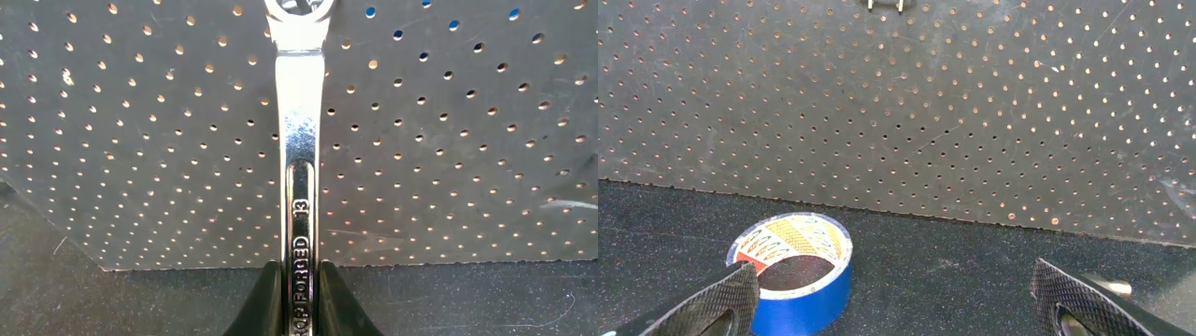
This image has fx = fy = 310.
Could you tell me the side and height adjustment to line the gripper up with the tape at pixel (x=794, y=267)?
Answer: 3.8 inches to the left; 5.4 inches down.
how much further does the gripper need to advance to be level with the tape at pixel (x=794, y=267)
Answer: 5.1 inches.
